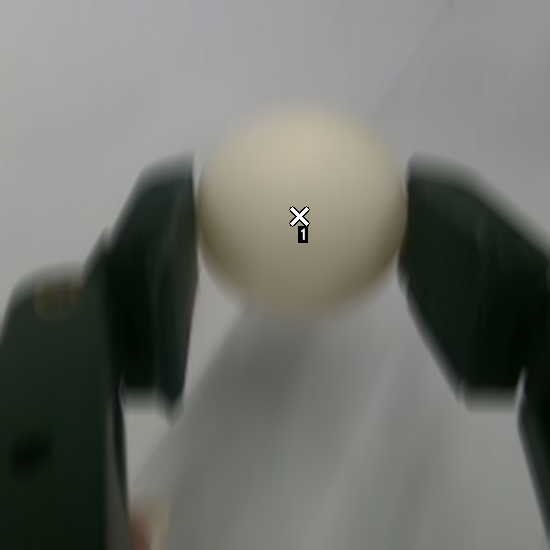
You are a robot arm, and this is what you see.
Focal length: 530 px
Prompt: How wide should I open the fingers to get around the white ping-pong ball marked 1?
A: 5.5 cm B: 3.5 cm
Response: B

